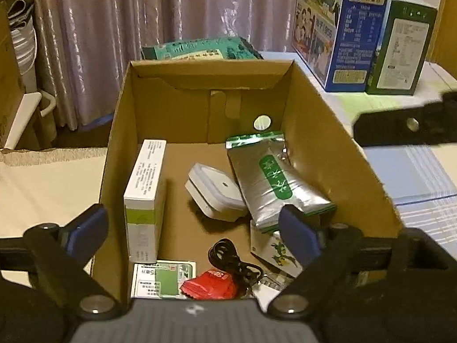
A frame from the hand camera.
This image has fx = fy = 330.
(1) Locate the blue milk carton and estimate the distance from the camera (cm). Don't guess: give 'NOT_FOUND' if it isn't shown.
Solution: (341, 21), 50.7 centimetres
(2) Give the pixel coordinates of the white square case. Don't guess: give 'NOT_FOUND' if it isn't shown.
Solution: (215, 190)
(3) Point to the red packet, then give the depth in cm. Don't guess: give 'NOT_FOUND' if it isn't shown.
Solution: (211, 287), 25.3 centimetres
